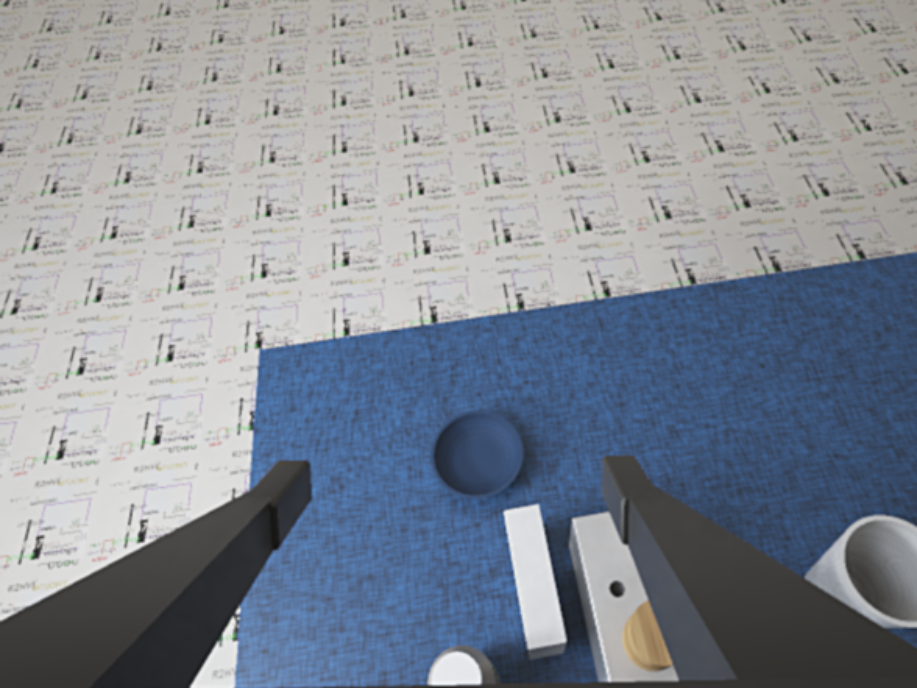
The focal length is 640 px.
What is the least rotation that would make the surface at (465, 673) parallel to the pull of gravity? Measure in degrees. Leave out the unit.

90

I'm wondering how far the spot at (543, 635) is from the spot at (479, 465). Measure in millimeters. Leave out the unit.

170

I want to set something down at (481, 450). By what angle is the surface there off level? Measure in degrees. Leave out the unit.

0

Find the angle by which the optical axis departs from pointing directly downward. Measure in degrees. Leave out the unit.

31

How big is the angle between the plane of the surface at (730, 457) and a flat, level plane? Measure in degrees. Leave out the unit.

0

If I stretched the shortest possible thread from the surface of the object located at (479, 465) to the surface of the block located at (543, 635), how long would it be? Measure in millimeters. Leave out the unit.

32

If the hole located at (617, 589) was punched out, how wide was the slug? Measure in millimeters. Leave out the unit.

11

